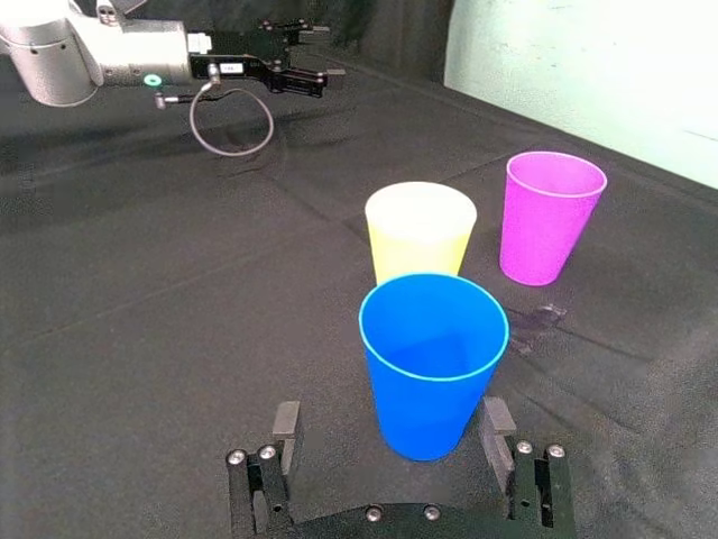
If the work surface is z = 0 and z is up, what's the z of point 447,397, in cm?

6.6

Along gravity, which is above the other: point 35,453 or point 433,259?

point 433,259

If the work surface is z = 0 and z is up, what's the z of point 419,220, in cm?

6.3

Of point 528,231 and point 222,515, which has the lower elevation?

point 222,515

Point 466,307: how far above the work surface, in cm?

6.9

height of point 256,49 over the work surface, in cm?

11.1

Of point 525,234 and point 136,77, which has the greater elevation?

point 136,77

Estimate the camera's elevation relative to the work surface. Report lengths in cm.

21.8

